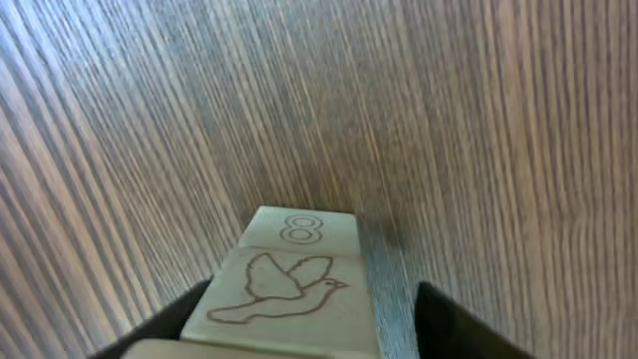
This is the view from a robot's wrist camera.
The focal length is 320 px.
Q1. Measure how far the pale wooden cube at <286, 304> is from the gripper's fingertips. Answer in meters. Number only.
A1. 0.034

